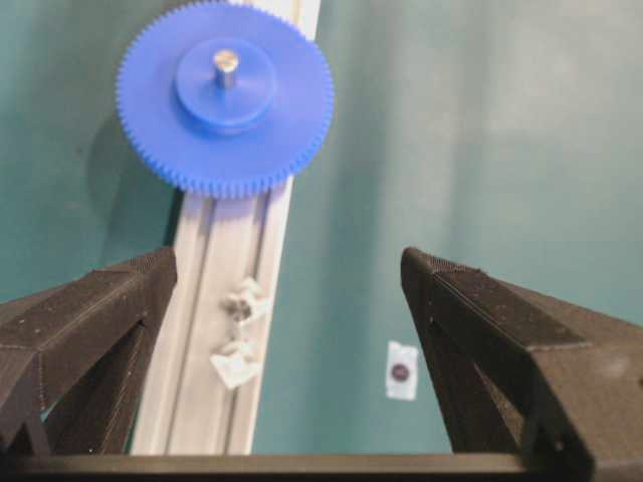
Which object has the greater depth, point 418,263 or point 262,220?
Point 262,220.
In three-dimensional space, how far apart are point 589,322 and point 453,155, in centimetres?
33.2 cm.
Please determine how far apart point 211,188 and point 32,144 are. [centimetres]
13.0 cm.
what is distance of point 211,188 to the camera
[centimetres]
34.8 cm.
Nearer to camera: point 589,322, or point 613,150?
Point 589,322.
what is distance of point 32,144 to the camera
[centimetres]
39.4 cm.
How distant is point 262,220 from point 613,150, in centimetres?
25.4 cm.
